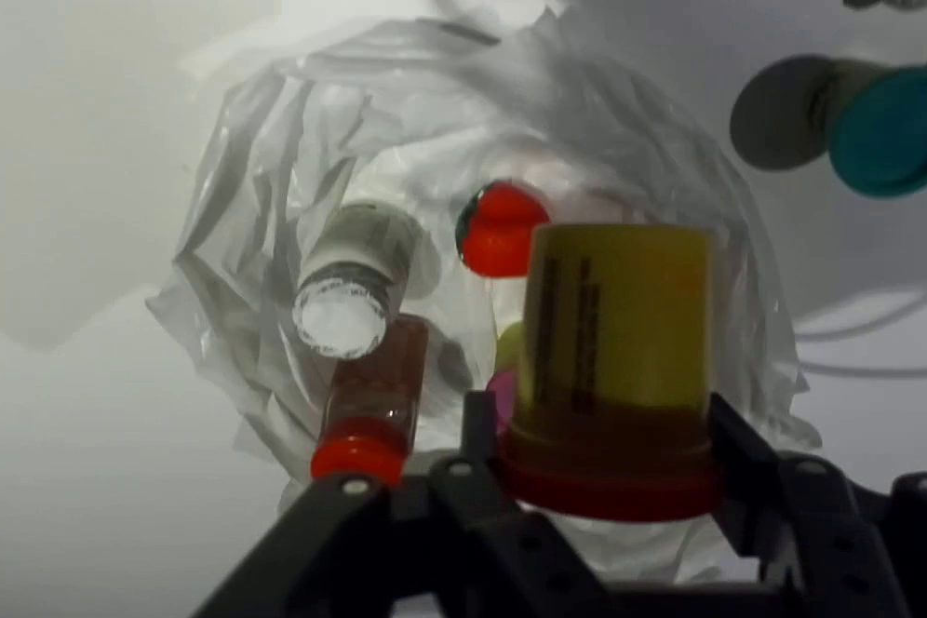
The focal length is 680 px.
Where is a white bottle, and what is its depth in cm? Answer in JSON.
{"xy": [353, 275], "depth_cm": 27.6}
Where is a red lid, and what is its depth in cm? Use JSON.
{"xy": [361, 443], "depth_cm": 29.2}
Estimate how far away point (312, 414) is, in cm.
33.8
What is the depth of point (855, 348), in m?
0.387
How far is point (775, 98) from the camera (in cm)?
30.9
